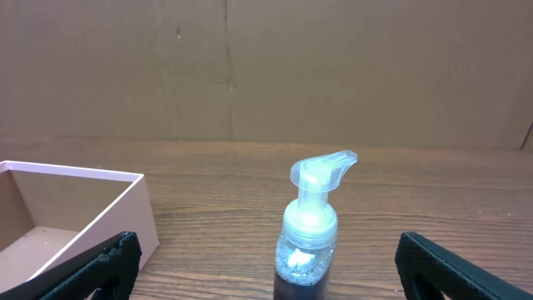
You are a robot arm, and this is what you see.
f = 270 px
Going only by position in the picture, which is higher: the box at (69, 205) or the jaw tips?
The box at (69, 205).
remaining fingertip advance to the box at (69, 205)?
Roughly 8.3 inches.
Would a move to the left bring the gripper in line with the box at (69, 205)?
Yes
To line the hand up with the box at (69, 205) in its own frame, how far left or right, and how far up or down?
9.9 inches to the left, 5.4 inches down.
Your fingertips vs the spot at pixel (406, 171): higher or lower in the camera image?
Lower.
